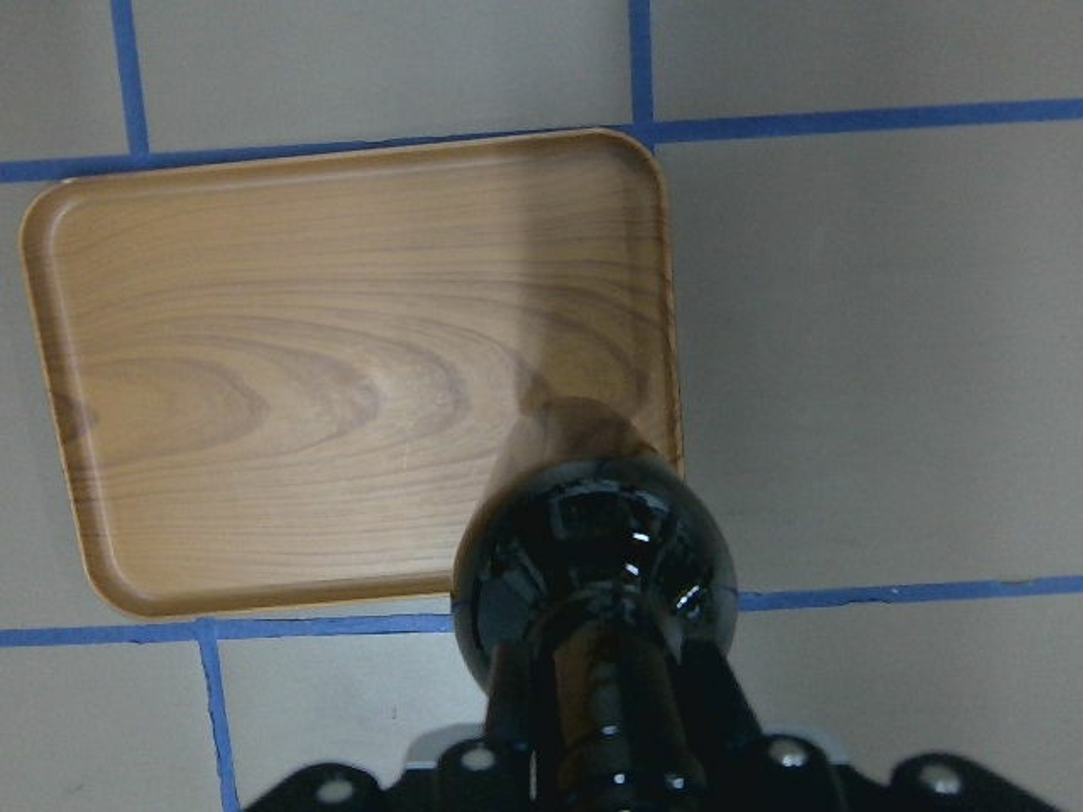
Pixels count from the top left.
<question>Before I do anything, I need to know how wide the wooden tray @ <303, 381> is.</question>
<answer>311 mm or so.</answer>
